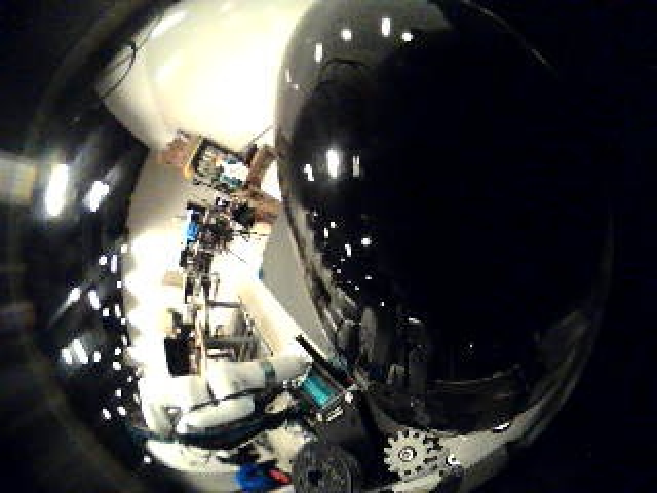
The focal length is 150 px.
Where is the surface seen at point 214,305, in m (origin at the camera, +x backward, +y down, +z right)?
(-1.893, 0.915, -1.671)

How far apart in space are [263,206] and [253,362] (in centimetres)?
133.8

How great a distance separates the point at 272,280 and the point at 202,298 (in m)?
2.13

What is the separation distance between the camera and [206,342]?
120.4 centimetres

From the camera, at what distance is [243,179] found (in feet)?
3.60

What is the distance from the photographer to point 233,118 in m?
0.91

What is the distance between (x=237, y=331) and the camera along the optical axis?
2.19 meters

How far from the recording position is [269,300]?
1.84 meters

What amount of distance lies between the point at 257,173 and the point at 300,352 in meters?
1.29

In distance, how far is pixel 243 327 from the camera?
2.08 meters

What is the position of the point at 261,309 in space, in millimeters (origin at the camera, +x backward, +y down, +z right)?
(-1921, 894, -889)

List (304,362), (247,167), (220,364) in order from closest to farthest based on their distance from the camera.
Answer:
(220,364)
(304,362)
(247,167)

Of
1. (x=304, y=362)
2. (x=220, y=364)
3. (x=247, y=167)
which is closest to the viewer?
(x=220, y=364)

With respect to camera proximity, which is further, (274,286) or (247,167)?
(247,167)

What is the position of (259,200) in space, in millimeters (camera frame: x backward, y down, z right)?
(-1326, -394, -617)

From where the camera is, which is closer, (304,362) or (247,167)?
(304,362)

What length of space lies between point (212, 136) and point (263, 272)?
169.3cm

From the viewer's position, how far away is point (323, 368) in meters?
0.43

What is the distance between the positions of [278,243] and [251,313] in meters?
1.99

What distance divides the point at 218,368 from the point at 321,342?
312mm

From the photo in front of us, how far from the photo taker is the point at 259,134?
3.586 ft

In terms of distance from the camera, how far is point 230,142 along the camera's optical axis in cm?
129.9
